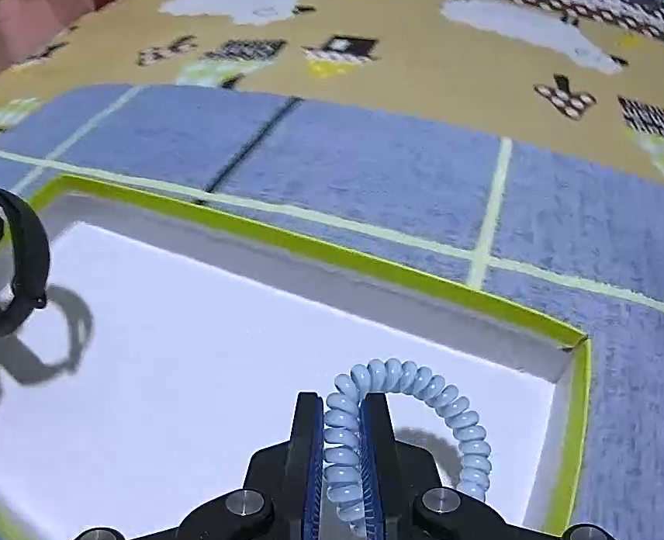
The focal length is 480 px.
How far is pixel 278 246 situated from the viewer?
0.667ft

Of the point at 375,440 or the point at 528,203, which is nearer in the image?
the point at 375,440

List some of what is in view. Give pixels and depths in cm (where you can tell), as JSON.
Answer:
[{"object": "green-rimmed tray", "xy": [326, 254], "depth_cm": 19.4}, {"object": "pale blue coil bracelet", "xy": [416, 388]}]

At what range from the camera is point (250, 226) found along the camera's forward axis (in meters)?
0.20

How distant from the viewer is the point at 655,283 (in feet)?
0.70

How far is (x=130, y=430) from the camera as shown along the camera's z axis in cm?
16.8

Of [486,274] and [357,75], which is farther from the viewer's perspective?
[357,75]

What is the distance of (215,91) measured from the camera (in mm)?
366

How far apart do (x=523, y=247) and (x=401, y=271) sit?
88 mm

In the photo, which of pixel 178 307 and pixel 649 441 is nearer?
pixel 649 441

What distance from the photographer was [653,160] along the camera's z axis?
1.381 feet

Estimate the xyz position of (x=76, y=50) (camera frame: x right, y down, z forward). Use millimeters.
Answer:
(-441, -383, 680)

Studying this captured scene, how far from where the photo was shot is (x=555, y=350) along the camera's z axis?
0.545 feet

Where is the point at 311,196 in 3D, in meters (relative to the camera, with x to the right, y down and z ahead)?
(-0.011, -0.041, 0.263)

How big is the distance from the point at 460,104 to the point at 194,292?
1.287 feet

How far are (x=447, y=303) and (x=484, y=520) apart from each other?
0.12 m

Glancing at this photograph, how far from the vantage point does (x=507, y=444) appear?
0.16 meters

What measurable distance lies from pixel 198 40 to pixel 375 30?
269 millimetres
